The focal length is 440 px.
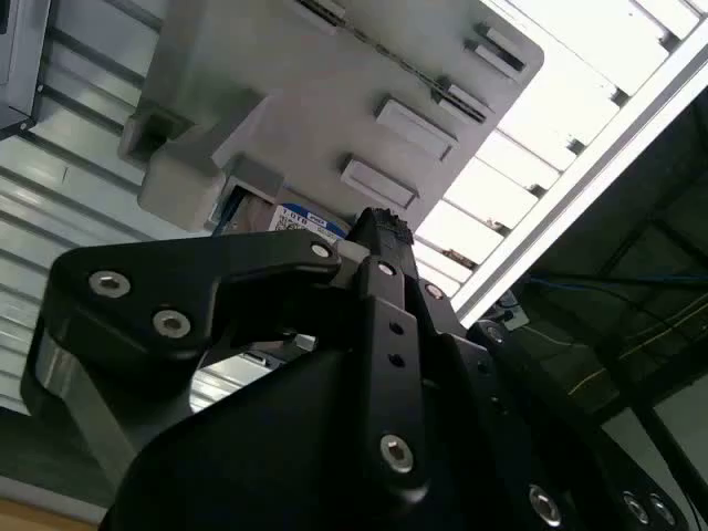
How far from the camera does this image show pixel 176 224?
18.9 cm

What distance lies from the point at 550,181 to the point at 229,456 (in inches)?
12.93

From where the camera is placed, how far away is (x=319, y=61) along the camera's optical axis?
28.0cm

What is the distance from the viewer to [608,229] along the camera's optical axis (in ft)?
4.081

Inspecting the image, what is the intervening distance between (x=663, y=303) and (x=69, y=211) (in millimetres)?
1574

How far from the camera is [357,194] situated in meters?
0.328

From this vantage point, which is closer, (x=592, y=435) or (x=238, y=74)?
(x=592, y=435)

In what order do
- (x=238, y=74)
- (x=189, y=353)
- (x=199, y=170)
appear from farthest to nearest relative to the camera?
(x=238, y=74) → (x=199, y=170) → (x=189, y=353)

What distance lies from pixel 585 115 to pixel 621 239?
1136mm

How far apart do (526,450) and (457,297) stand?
0.320 meters

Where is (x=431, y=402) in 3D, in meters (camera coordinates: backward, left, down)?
(-0.089, -0.016, 0.028)

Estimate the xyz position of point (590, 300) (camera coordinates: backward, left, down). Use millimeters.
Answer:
(-1364, -745, 115)

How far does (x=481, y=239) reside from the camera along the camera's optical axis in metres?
0.358

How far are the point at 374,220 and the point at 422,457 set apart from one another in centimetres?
10.4

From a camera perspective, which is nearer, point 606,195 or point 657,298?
point 606,195

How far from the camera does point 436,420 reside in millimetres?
85

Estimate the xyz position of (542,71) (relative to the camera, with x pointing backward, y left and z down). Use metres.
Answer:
(-0.288, -0.126, -0.127)

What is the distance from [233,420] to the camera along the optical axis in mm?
65

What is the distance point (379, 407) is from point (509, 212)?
0.305 m

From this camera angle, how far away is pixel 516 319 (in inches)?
55.47

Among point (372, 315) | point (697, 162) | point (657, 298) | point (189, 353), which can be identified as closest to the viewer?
point (189, 353)

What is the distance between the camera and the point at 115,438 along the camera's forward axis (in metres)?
0.063
